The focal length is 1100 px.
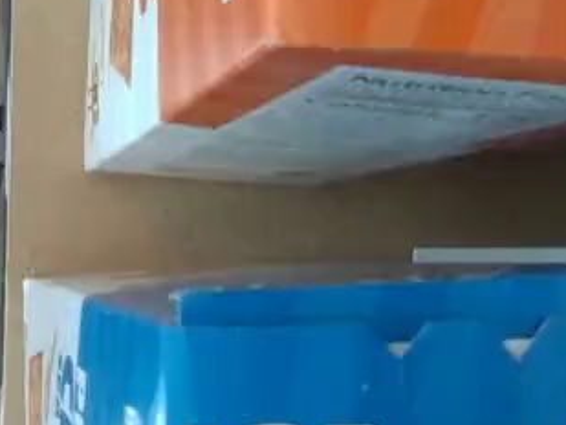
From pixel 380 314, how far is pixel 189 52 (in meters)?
0.07

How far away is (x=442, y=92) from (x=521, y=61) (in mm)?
18

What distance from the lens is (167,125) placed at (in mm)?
216

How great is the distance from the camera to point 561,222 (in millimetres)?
376

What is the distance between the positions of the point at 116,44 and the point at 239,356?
156 millimetres

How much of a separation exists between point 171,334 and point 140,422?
0.02m

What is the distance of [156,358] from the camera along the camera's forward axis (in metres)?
0.13

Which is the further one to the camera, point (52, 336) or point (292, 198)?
point (292, 198)

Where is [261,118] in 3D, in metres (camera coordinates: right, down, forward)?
(-0.004, -0.017, 0.197)

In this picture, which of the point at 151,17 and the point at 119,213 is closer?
the point at 151,17

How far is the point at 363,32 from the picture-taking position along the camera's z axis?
5.50 inches

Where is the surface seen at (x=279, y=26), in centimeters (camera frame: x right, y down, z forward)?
(0.0, -2.4, 13.9)

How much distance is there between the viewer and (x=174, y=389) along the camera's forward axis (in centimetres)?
13.0

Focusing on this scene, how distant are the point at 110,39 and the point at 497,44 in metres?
0.16

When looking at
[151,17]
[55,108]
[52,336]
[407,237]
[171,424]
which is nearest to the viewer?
[171,424]

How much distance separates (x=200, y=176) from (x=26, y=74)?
2.48 inches

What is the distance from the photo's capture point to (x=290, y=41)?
139 mm

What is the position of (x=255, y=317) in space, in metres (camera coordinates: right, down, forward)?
(-0.003, 0.013, 0.132)

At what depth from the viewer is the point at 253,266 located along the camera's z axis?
1.157ft

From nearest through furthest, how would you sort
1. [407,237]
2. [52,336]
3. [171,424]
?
[171,424] → [52,336] → [407,237]

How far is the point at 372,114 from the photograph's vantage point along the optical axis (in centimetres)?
18.5

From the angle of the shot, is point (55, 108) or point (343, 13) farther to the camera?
point (55, 108)

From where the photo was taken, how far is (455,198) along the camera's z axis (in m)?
0.37
